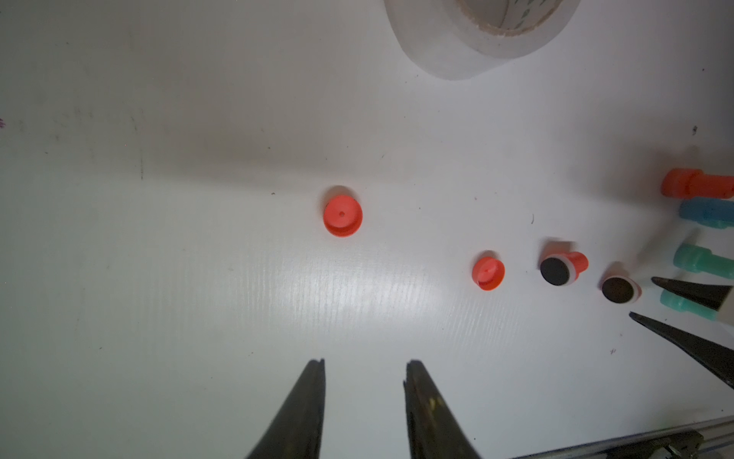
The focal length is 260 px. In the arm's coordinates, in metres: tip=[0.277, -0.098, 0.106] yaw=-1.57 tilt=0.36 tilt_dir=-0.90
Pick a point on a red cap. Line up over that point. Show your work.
Red cap: pixel (342, 212)
Going straight down, the gripper lands at: (329, 271)
Error right in the image ≈ 0.010 m
Error up in the image ≈ 0.040 m
Image right, in the arm's axes = (cos(yaw), sin(yaw)) = (cos(-1.57), sin(-1.57)) = (0.001, -1.000)
Image up, in the arm's axes = (-sin(yaw), cos(yaw)) = (1.000, 0.001)
Move = error right × image right + error up × image up = 0.010 × (0.001, -1.000) + 0.040 × (1.000, 0.001) = (0.040, -0.010) m
New position = tip + move = (0.277, -0.098) + (0.040, -0.010) = (0.317, -0.108) m
Distance to move = √(0.040² + (-0.010)²) = 0.041 m
Lined up already (within 0.02 m)? 0.041 ≥ 0.02, so no
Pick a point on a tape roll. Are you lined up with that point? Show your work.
Tape roll: pixel (460, 37)
Going straight down, the gripper lands at: (329, 271)
Error right in the image ≈ 0.060 m
Error up in the image ≈ 0.125 m
Image right, in the arm's axes = (cos(yaw), sin(yaw)) = (cos(-1.57), sin(-1.57)) = (0.001, -1.000)
Image up, in the arm's axes = (-sin(yaw), cos(yaw)) = (1.000, 0.001)
Move = error right × image right + error up × image up = 0.060 × (0.001, -1.000) + 0.125 × (1.000, 0.001) = (0.125, -0.060) m
New position = tip + move = (0.277, -0.098) + (0.125, -0.060) = (0.402, -0.158) m
Distance to move = √(0.125² + (-0.060)²) = 0.139 m
Lined up (within 0.02 m)? 0.139 ≥ 0.02, so no
